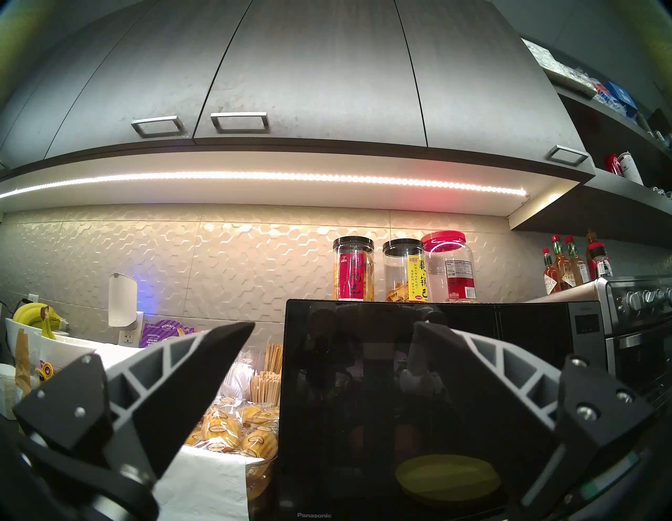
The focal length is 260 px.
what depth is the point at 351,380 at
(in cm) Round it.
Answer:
29
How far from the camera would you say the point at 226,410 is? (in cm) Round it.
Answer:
37
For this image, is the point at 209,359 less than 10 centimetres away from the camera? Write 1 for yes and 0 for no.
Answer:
1
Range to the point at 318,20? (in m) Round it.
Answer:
0.59
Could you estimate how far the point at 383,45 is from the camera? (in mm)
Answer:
568
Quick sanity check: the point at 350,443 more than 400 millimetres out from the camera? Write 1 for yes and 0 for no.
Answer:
0
